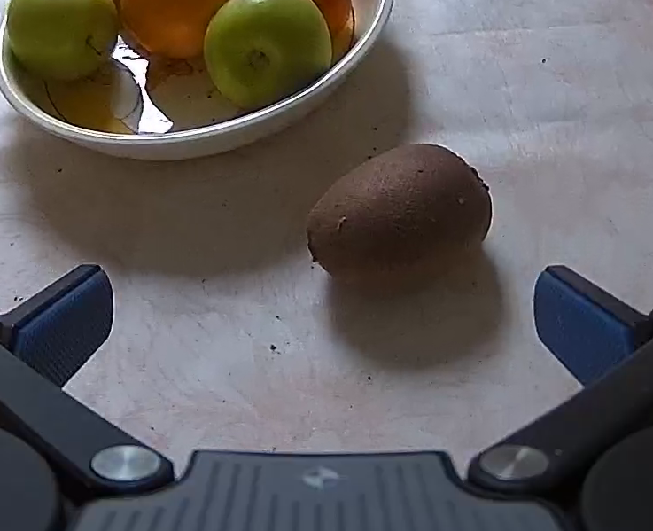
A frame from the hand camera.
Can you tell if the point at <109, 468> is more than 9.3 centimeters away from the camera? Nope.
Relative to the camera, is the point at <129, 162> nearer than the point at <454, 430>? Nope.
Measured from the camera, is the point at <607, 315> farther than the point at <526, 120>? Nope.
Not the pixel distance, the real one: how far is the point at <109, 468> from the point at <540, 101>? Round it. ~27 centimeters.
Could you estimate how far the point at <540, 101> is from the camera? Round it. ~28 centimeters.
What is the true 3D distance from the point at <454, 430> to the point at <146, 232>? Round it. ~14 centimeters.
